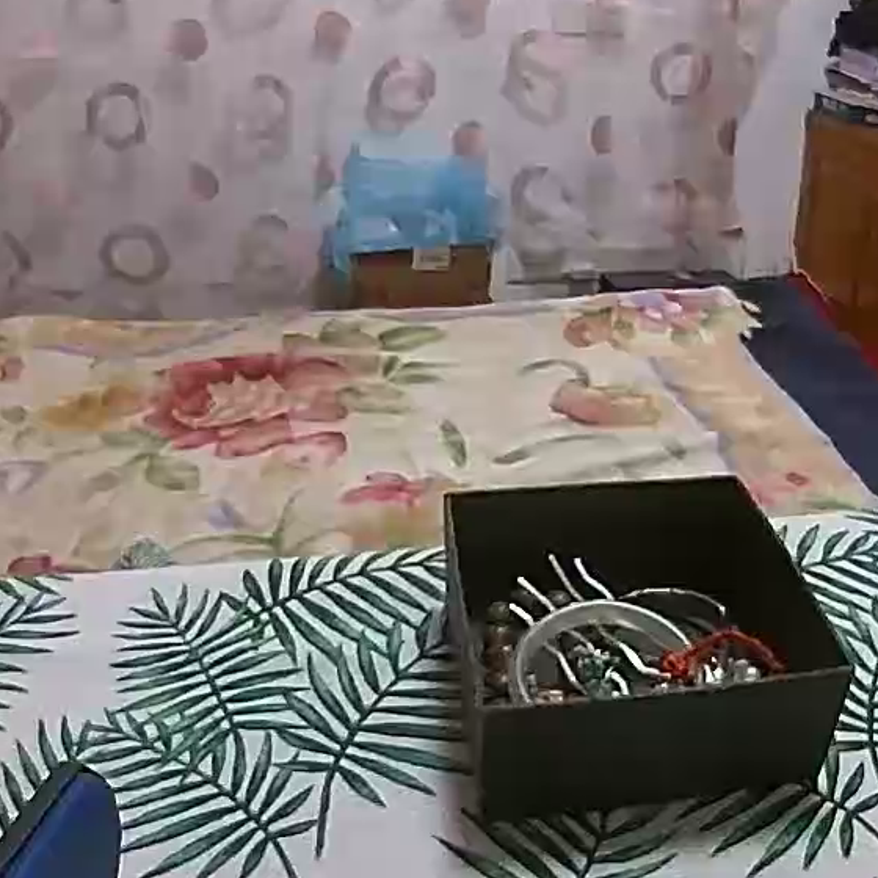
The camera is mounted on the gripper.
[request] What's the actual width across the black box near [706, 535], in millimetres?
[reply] About 146 mm.
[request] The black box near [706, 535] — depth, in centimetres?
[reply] About 41.4 cm.
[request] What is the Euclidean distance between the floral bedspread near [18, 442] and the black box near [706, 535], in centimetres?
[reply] About 97.0 cm.
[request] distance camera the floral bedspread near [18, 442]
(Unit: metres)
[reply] About 1.088 m.
